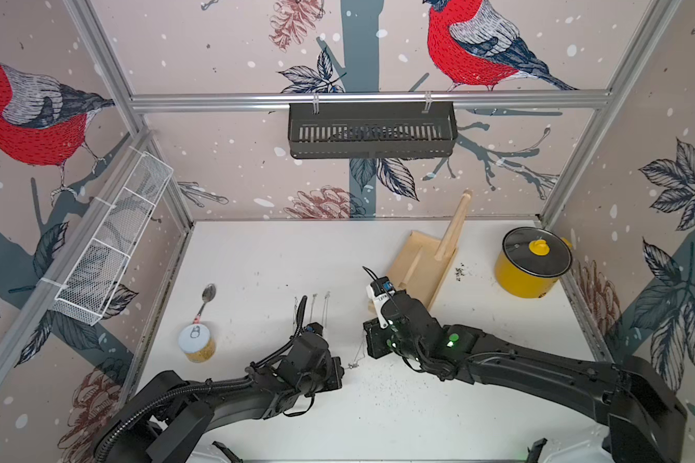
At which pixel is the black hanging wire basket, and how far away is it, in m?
(345, 130), 1.076 m
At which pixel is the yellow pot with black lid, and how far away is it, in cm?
(532, 260), 96.9 cm
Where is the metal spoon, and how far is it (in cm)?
(209, 292), 103.7 cm
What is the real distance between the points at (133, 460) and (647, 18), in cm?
120.7
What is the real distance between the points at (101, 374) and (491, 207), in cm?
117.9
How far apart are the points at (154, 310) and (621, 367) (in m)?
1.08
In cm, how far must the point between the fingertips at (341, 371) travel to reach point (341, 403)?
7.0
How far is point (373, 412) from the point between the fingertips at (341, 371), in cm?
11.5
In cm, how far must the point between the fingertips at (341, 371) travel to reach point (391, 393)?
12.7
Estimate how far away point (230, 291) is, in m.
1.06
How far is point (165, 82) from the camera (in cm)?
91.7
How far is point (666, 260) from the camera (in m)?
0.77
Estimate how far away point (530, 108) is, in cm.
98.5
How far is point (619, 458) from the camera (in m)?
0.45
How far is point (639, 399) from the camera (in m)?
0.48
